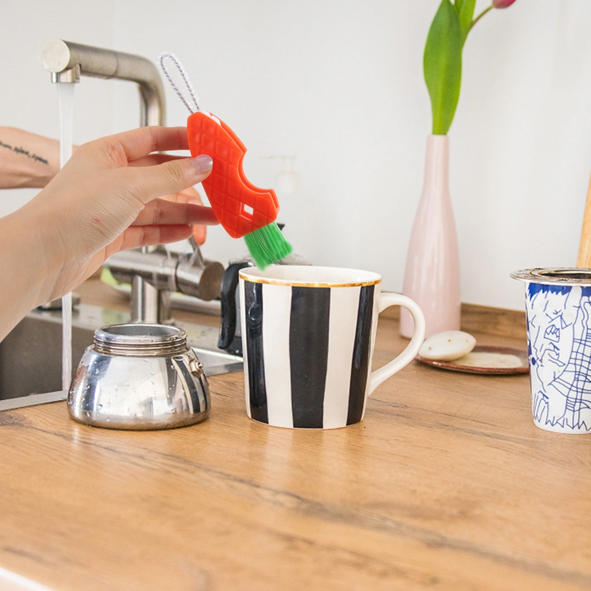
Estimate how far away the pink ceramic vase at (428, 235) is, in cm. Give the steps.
Opposite edges: (430, 135), (430, 336)
Actual size: about 28.1 cm
Size in pixels = 336 - 135 = 201 px
Focal length: about 710 px
Distance = focal length * actual size / size in pixels = 710 * 28.1 / 201 = 99.3 cm
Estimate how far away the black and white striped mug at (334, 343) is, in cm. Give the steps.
Opposite edges: (241, 334), (424, 334)
Actual size: about 15.2 cm
Size in pixels = 424 - 241 = 183 px
Distance = focal length * actual size / size in pixels = 710 * 15.2 / 183 = 59.0 cm
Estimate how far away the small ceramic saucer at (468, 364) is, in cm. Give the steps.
Opposite edges: (416, 357), (528, 363)
Actual size: about 13.4 cm
Size in pixels = sqrt((528 - 416)^2 + (363 - 357)^2) = 112 px
Distance = focal length * actual size / size in pixels = 710 * 13.4 / 112 = 84.9 cm
